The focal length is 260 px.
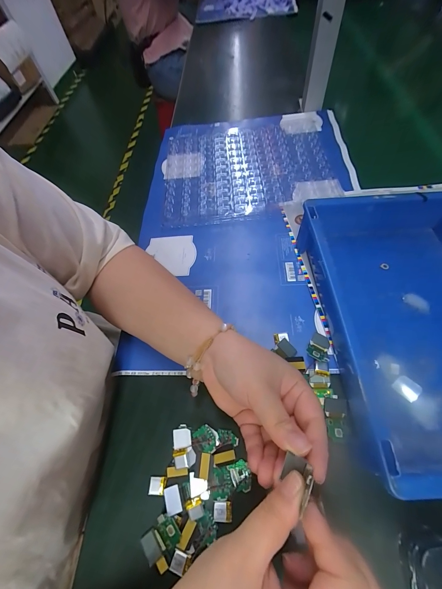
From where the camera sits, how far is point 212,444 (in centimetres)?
25.4

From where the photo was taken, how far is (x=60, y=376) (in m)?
0.199

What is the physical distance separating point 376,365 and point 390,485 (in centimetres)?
11.6

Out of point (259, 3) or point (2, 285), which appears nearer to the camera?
point (2, 285)

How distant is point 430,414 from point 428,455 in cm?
3.6

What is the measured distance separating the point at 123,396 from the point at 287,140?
0.533 meters

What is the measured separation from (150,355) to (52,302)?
0.133m

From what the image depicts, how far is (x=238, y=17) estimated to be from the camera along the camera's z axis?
0.989 m

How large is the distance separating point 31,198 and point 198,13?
4.880 feet

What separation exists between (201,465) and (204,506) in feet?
0.104

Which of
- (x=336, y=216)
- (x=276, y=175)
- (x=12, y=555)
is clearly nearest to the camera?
(x=12, y=555)

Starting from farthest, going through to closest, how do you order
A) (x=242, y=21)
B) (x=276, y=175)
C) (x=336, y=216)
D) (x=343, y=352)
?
(x=242, y=21) → (x=276, y=175) → (x=336, y=216) → (x=343, y=352)

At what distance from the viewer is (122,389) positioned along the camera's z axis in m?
0.303

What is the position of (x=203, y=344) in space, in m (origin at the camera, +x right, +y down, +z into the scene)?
(-0.017, 0.047, 0.241)

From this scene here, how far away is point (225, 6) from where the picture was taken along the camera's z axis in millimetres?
1067

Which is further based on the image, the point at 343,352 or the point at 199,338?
the point at 343,352

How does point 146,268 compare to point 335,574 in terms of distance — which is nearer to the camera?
point 335,574

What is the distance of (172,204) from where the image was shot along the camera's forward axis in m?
0.440

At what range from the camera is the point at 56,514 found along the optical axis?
0.190m

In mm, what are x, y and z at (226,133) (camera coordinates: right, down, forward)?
(13, -341, 540)

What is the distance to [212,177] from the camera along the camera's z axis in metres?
0.472

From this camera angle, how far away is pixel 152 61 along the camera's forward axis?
3.868 ft

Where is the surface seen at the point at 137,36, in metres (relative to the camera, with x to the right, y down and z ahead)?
(-0.347, -1.076, 1.068)
